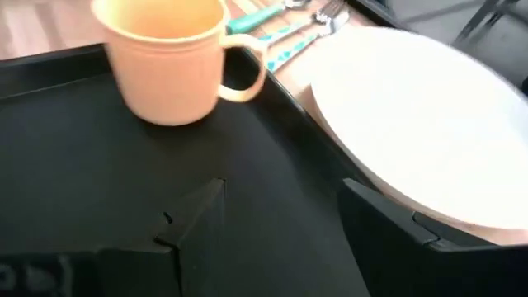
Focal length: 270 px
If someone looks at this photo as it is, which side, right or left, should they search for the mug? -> left
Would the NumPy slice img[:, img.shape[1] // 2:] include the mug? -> no
